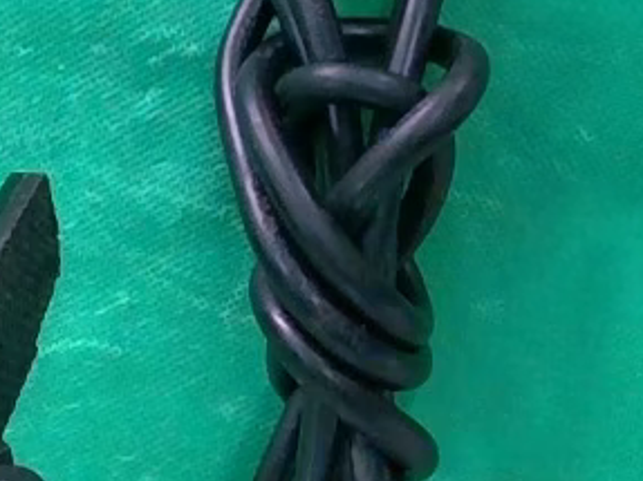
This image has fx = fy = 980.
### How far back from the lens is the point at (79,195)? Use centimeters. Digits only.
19.1

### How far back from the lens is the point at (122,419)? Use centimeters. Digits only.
20.1

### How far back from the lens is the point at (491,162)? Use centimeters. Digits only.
19.2

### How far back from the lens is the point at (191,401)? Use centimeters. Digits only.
20.1

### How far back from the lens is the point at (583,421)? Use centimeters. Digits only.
20.4

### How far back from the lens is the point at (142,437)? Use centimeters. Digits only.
20.2

